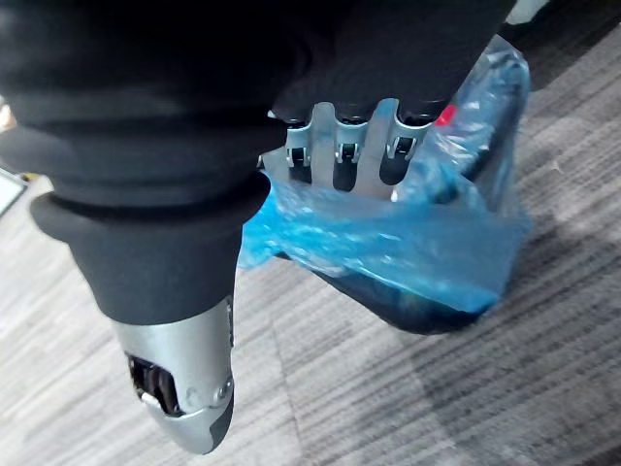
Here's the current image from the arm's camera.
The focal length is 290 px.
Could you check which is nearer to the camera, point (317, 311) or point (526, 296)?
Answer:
point (526, 296)
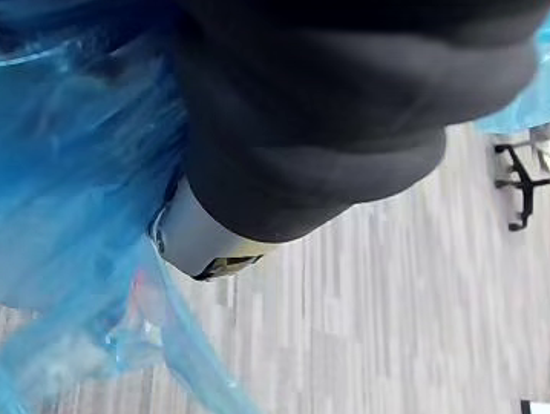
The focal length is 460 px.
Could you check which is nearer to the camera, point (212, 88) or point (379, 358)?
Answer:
point (212, 88)
